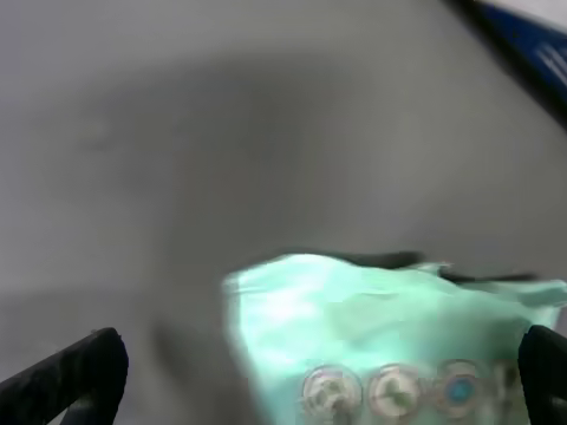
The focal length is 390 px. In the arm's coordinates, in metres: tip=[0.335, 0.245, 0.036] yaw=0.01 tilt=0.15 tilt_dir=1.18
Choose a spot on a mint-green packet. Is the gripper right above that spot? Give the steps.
Mint-green packet: pixel (385, 318)
Going straight down, the gripper lands at: (321, 341)
Gap right in the image ≈ 0.017 m
Gap up in the image ≈ 0.006 m
Image right, in the arm's axes = (cos(yaw), sin(yaw)) = (cos(0.01), sin(0.01)) = (1.000, 0.010)
Image up, in the arm's axes = (-sin(yaw), cos(yaw)) = (-0.010, 1.000)
Move = gap right × image right + gap up × image up = 0.017 × (1.000, 0.010) + 0.006 × (-0.010, 1.000) = (0.017, 0.006) m
Target = tip + move = (0.335, 0.245) + (0.017, 0.006) = (0.352, 0.251) m
Length of the move = √(0.017² + 0.006²) = 0.018 m
Lined up (within 0.02 m)? 0.018 < 0.02, so yes
